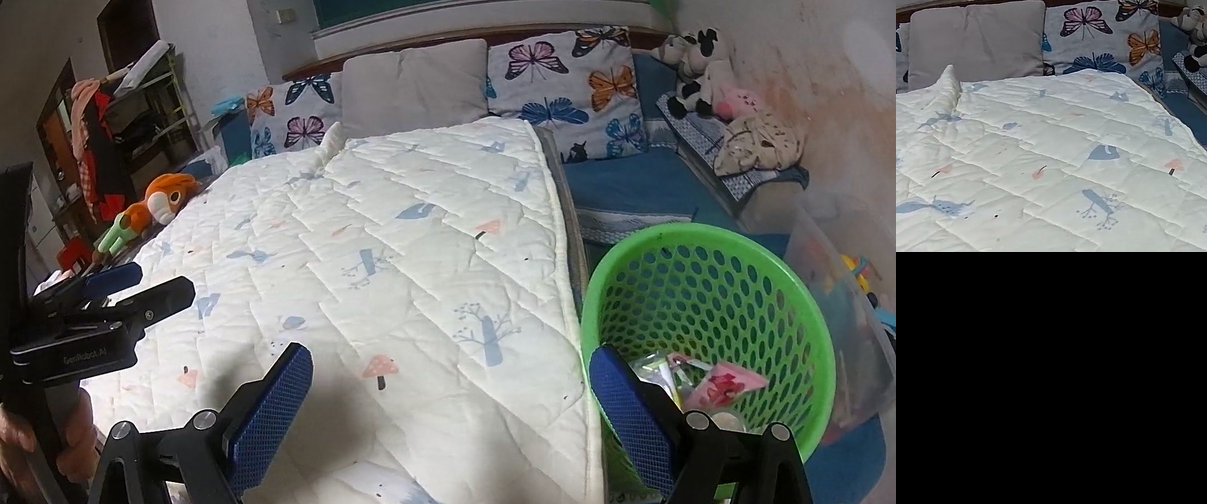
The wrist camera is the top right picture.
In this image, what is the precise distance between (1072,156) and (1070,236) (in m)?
0.13

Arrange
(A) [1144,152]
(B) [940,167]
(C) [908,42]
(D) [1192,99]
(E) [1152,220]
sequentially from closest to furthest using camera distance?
1. (E) [1152,220]
2. (B) [940,167]
3. (A) [1144,152]
4. (C) [908,42]
5. (D) [1192,99]

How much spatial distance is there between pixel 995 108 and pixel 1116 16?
89.6cm

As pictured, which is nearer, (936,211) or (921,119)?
(936,211)

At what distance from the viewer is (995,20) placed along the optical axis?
112.2 cm

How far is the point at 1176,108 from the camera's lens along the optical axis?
1.22 metres

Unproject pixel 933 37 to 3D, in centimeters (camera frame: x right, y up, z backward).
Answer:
(-48.1, 38.9, -110.3)

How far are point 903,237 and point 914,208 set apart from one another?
42mm

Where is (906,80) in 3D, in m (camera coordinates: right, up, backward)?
(-0.622, 0.221, -1.137)

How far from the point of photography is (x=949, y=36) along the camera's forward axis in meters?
1.11

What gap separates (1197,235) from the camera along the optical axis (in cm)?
25.7

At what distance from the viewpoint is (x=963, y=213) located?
0.936 feet

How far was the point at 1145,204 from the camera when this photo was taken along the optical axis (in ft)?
0.98

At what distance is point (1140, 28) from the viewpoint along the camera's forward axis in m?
1.20

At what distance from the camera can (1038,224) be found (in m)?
0.28

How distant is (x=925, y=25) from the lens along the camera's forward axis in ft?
3.62

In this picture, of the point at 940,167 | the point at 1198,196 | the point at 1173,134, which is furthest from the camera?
the point at 1173,134

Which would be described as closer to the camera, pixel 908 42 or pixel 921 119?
pixel 921 119

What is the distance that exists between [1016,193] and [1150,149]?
20.0 cm

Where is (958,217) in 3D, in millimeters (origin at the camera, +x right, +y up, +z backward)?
(-99, -93, -281)

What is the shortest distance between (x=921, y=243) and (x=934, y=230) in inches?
0.80

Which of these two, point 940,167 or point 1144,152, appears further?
point 1144,152

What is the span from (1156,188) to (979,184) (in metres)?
0.21
